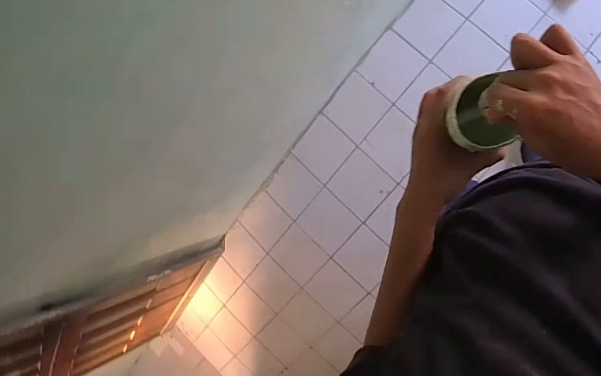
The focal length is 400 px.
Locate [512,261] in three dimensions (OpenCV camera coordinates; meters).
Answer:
(0.171, 0.068, 0.295)

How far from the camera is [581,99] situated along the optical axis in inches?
9.31

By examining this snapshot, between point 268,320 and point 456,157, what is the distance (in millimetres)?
1621

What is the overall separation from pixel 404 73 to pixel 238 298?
1.290 meters

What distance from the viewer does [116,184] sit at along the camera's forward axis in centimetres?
106.5

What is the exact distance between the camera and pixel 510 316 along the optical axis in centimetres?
24.1

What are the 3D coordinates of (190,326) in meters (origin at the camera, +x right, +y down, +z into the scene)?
(-0.645, 0.783, 2.112)

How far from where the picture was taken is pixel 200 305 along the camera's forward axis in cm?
203.1

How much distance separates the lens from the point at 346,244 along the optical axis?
161.2 centimetres

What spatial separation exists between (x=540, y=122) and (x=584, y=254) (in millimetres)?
111

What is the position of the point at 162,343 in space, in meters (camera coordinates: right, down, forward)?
(-0.905, 0.987, 2.281)

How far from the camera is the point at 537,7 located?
3.800ft

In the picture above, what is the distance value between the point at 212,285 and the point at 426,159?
5.680 ft

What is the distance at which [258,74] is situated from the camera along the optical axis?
140.5cm

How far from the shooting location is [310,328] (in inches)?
68.76

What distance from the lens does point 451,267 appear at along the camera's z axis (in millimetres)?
358
